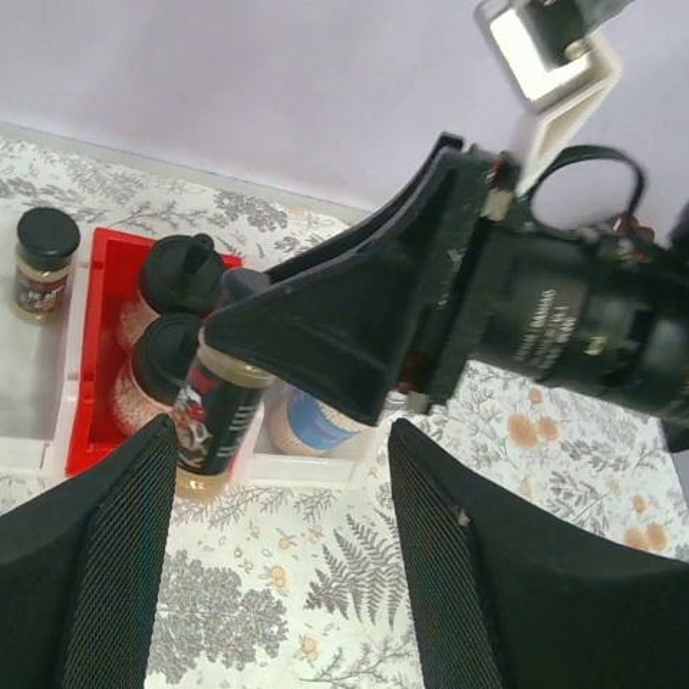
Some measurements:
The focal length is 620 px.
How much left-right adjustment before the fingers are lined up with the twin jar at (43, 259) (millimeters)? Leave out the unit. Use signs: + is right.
-169
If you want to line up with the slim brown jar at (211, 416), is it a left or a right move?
left
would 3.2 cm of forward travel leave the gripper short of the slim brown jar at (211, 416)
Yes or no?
Yes
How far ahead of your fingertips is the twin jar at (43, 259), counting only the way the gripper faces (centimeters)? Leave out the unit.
23.4
